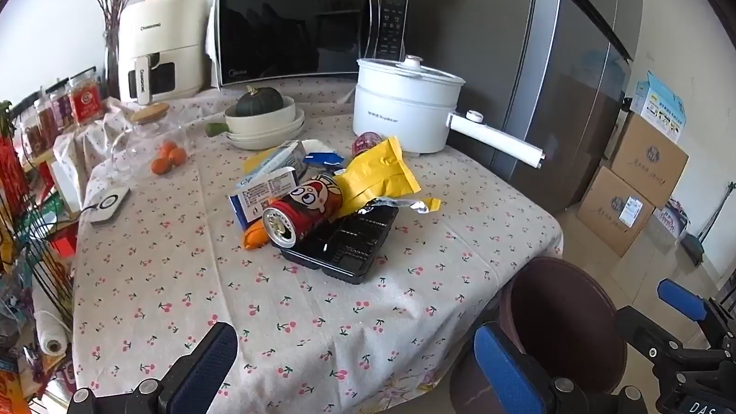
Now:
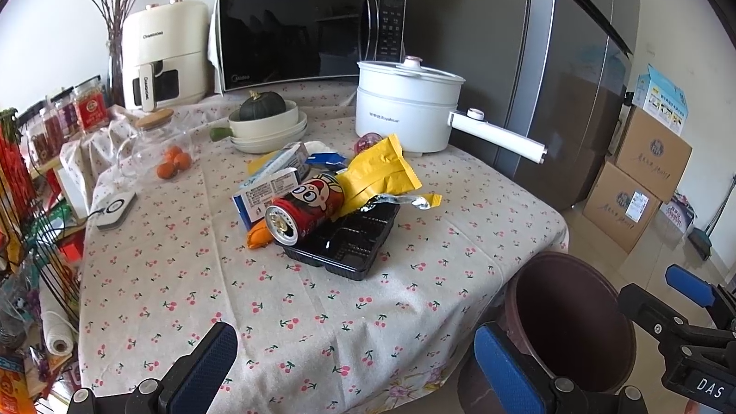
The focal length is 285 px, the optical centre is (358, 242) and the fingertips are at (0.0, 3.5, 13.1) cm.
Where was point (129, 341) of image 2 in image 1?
[124, 343]
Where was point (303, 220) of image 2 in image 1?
[301, 222]
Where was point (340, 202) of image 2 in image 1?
[339, 204]
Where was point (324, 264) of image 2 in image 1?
[321, 267]
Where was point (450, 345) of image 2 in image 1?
[445, 348]
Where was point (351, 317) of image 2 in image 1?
[349, 322]
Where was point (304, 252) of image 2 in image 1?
[302, 254]
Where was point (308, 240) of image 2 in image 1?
[305, 242]
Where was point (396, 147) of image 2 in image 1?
[396, 149]
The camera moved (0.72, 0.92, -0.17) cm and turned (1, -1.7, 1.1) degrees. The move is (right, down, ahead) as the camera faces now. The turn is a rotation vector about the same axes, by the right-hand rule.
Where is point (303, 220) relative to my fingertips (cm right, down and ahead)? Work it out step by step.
Match in image 1: (301, 222)
Lens distortion: small
Without the rotation = (301, 222) rotated by (-1, 1.7, -1.1) degrees = (309, 228)
Shift in y = 228 - 220 = 8 px, too small to triangulate
Depth ≈ 27.9 cm
Right of the camera = (x - centre x) * depth / focal length = (303 - 358) * 27.9 / 285 = -5.4 cm
Down from the camera = (y - centre y) * depth / focal length = (220 - 242) * 27.9 / 285 = -2.2 cm
Offset = (right, down, depth) - fingertips = (-5.4, -2.2, 27.9) - (0.0, 3.5, 13.1) = (-5.4, -5.7, 14.8) cm
Is that point where the fingertips would close? no
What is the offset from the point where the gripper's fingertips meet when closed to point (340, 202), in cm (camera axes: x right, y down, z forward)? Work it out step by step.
Match in image 1: (339, 204)
Lens distortion: small
Without the rotation = (339, 204) rotated by (-1, 1.7, -1.1) degrees = (347, 209)
Shift in x = 347 - 340 = 7 px, too small to triangulate
Depth ≈ 32.6 cm
Right of the camera = (x - centre x) * depth / focal length = (340 - 358) * 32.6 / 285 = -2.1 cm
Down from the camera = (y - centre y) * depth / focal length = (202 - 242) * 32.6 / 285 = -4.6 cm
Offset = (right, down, depth) - fingertips = (-2.1, -4.6, 32.6) - (0.0, 3.5, 13.1) = (-2.1, -8.1, 19.5) cm
Is that point where the fingertips would close? no
